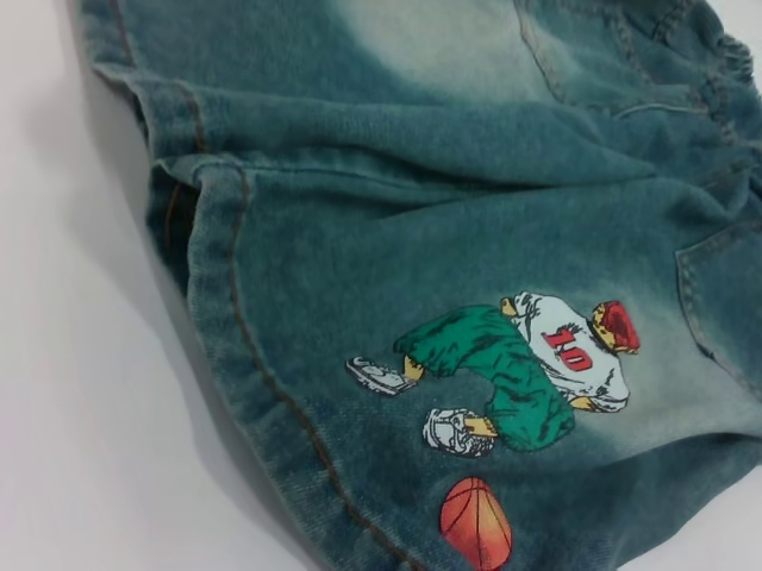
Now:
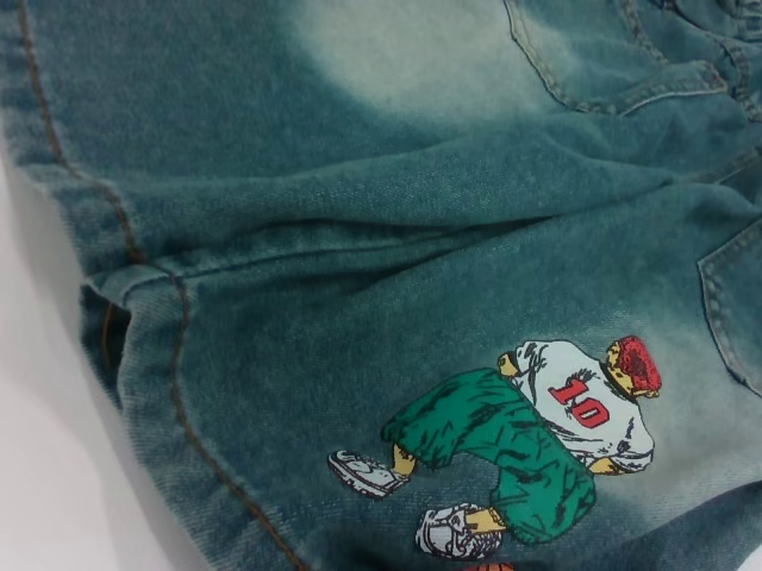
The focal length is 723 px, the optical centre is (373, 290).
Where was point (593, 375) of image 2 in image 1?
[580, 329]
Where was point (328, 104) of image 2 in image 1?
[360, 64]
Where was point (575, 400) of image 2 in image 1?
[564, 346]
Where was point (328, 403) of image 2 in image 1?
[352, 309]
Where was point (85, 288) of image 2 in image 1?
[155, 169]
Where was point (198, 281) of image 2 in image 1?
[255, 172]
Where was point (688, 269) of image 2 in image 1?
[667, 256]
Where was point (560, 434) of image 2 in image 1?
[548, 371]
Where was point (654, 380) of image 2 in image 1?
[633, 340]
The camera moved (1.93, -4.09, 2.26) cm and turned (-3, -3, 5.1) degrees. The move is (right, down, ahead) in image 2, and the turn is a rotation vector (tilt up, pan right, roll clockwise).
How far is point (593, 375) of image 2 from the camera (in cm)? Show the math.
Match in image 1: (580, 329)
Lens distortion: small
Corrected for the turn = (580, 329) rotated by (3, 3, -5.1) degrees = (622, 271)
Parallax in y = 271 - 375 = -104 px
Pixels from centre = 271 - 290 = -19 px
Depth = (focal length * move down - pixels from centre * move ahead) / parallax = (723 * (-4.09) - (-19) * 2.26) / (-104) = (-2957.07 - (-42.94)) / (-104) = -2914.13 / (-104) = 28.0 cm
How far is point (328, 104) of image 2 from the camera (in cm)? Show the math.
Match in image 1: (360, 64)
Lens distortion: small
Corrected for the turn = (360, 64) rotated by (3, 3, -5.1) degrees = (376, 22)
Parallax in y = 22 - 104 = -82 px
Pixels from centre = 22 - 290 = -268 px
Depth = (focal length * move down - pixels from centre * move ahead) / parallax = (723 * (-4.09) - (-268) * 2.26) / (-82) = (-2957.07 - (-605.68)) / (-82) = -2351.39 / (-82) = 28.7 cm
